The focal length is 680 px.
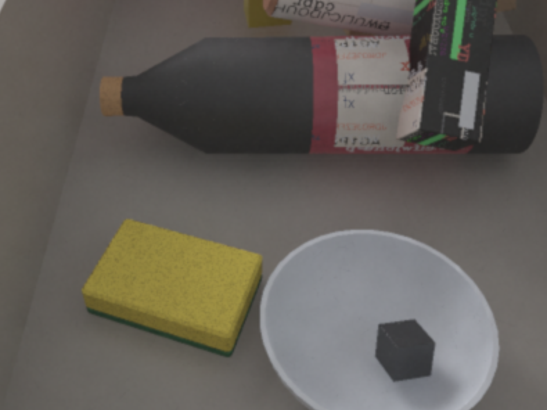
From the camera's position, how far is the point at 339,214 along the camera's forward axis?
0.492 m

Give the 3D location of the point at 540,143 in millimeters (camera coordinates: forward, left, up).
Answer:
(547, -207, 49)

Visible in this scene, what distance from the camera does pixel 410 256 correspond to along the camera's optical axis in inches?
16.88

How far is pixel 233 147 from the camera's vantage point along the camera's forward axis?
0.493 m

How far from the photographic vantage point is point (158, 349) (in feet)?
1.358

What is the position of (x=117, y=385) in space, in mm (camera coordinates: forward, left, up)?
(397, 91, -105)

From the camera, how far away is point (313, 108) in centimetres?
47.1

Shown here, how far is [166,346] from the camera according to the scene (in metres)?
0.415

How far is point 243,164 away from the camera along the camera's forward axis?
523 mm

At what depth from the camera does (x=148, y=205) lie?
0.492m

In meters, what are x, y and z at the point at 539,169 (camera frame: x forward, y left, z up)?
(0.527, -0.198, 0.027)

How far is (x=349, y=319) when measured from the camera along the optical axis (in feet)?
1.407
